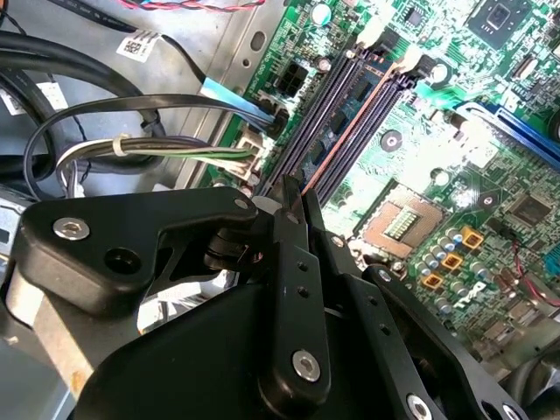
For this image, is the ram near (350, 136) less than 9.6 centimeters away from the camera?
No.
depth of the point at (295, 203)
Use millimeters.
137 millimeters.
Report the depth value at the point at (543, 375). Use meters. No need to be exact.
0.20 meters.
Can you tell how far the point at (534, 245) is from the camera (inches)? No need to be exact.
9 inches.
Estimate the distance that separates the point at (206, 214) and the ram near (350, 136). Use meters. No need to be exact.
0.11 meters.
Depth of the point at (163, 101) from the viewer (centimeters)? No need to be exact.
14 centimeters.
